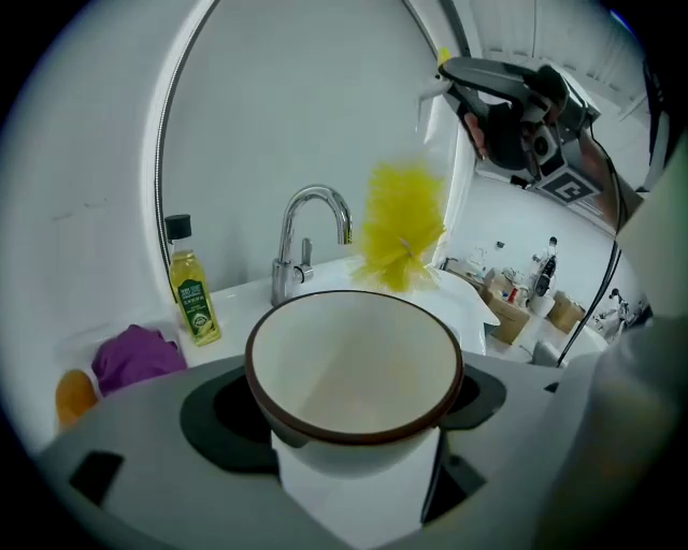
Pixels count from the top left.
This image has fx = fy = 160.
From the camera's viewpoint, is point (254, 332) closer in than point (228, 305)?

yes

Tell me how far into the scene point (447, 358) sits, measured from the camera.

0.070 m

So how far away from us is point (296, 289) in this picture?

0.412 m

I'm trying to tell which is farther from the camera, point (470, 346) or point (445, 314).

point (445, 314)

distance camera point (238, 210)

0.346 m

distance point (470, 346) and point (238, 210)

0.730 m

